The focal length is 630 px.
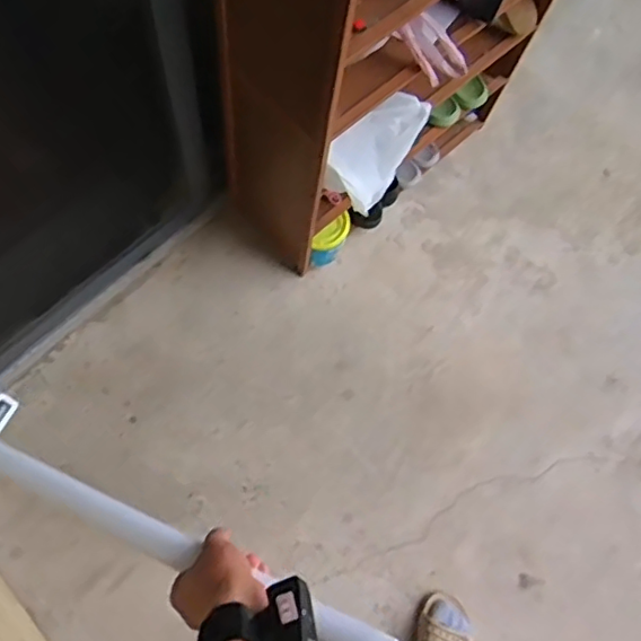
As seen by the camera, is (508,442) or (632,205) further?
(632,205)

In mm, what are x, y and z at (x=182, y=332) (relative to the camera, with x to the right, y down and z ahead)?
(-327, 22, 1488)

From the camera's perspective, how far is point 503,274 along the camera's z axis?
160.3 cm

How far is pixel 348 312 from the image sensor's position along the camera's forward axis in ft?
5.12

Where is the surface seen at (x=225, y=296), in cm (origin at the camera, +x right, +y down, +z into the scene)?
(-23.1, -6.4, 151.2)

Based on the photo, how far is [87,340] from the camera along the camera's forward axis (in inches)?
57.69

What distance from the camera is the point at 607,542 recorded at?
56.63 inches

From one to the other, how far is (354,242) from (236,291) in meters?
0.32

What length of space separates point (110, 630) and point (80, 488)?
0.78m

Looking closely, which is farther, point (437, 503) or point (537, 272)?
point (537, 272)

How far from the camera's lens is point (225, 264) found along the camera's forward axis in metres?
1.53

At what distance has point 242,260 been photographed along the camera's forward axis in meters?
1.54

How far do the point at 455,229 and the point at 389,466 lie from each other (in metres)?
0.63

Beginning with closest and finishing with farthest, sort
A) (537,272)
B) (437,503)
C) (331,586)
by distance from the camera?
(331,586)
(437,503)
(537,272)

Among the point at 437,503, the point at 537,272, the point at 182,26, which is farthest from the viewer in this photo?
the point at 537,272

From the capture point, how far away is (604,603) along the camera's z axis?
1.39 meters

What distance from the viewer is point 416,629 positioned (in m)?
1.34

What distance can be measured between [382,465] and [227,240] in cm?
62.6

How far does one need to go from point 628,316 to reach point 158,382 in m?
1.17

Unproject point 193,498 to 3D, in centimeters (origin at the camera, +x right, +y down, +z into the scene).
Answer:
(-26.7, 35.9, 136.0)

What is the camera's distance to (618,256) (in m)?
1.67

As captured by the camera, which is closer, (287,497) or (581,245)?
(287,497)

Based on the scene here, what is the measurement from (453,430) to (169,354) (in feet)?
2.19
